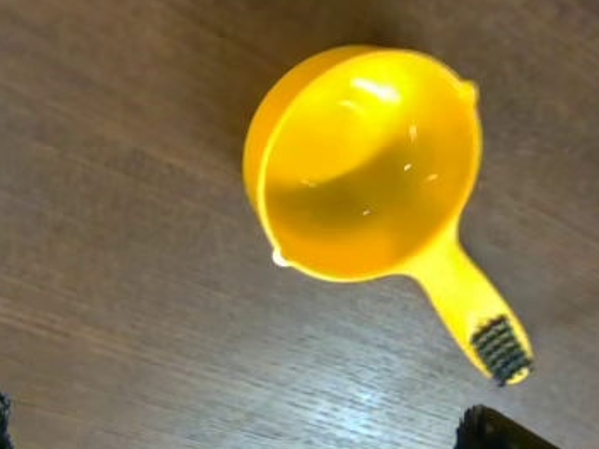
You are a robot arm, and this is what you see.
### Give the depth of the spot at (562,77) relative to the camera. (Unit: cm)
Around 19.1 cm.

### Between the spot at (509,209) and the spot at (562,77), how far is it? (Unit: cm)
Approximately 4.6 cm.

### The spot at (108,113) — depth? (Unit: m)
Somewhere near 0.158 m.

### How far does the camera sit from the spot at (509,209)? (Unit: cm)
About 20.3 cm from the camera.

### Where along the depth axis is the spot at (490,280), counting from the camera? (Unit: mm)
The spot at (490,280) sits about 211 mm away.

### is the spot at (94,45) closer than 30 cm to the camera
yes

